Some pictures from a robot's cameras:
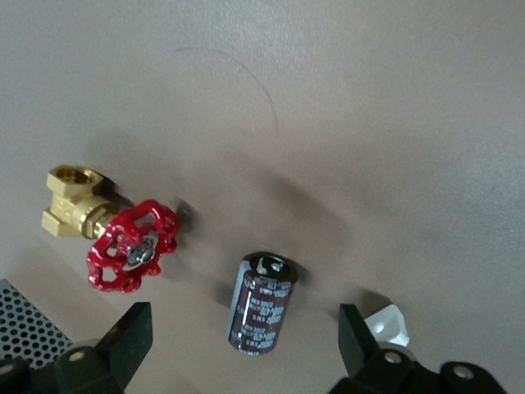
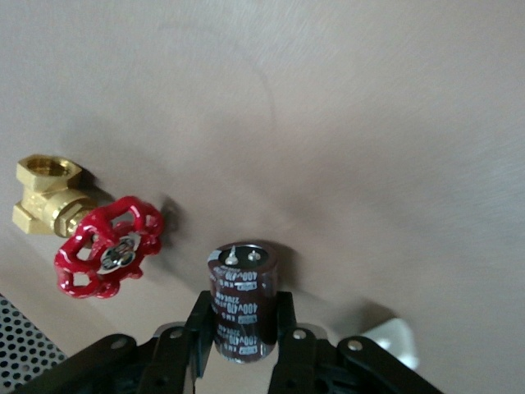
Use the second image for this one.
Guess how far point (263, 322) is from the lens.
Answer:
13.5 centimetres
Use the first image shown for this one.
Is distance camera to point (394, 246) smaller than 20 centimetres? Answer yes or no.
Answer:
yes
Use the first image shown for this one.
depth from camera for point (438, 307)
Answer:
16.6 centimetres
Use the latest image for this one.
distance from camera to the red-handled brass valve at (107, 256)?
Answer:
13.5 centimetres
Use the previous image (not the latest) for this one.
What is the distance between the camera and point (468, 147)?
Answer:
14.1 centimetres
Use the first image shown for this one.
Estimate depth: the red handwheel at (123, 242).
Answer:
14.3 centimetres
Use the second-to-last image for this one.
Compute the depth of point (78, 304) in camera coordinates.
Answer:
21.7 centimetres
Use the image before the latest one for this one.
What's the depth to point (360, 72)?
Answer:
14.1 centimetres
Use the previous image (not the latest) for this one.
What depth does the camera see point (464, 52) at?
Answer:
13.1 centimetres
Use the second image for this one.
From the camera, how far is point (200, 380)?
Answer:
19.7 centimetres
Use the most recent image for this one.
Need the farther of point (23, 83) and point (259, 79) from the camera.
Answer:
point (23, 83)
